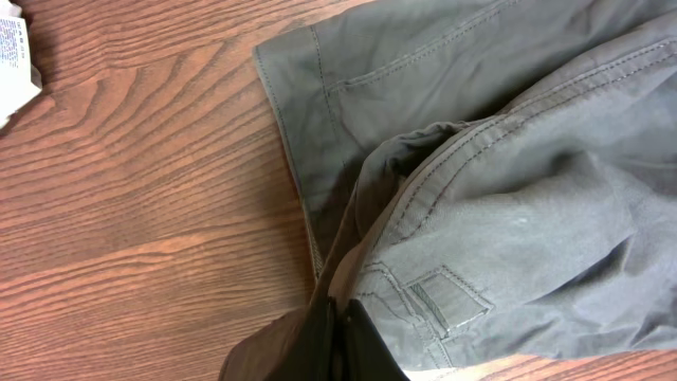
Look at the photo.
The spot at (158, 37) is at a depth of 23 cm.
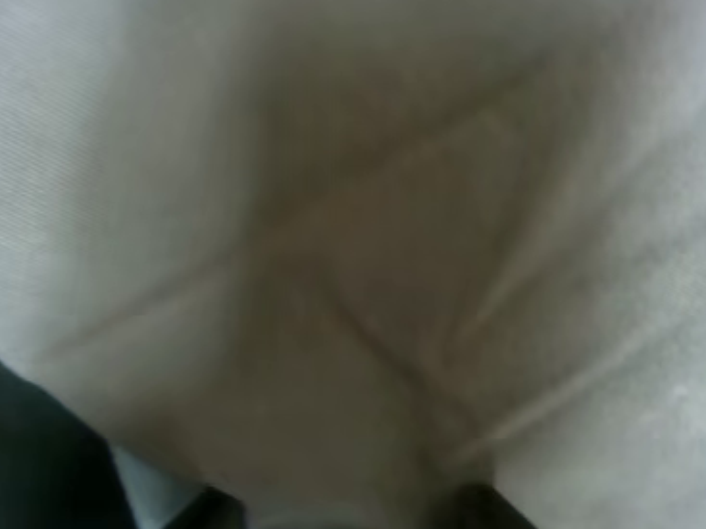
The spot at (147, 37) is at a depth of 7 cm.
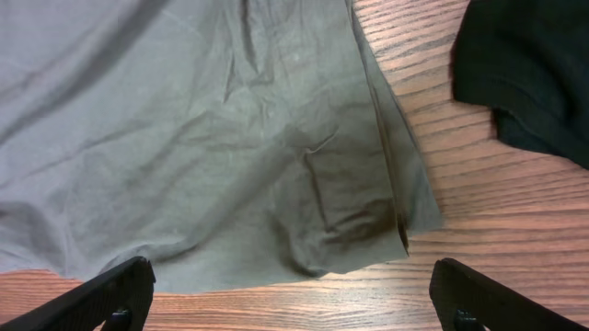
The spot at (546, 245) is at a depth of 19 cm.
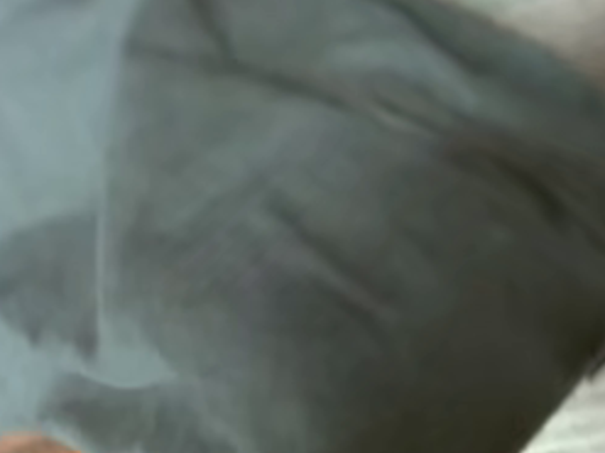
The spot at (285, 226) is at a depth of 25 cm.
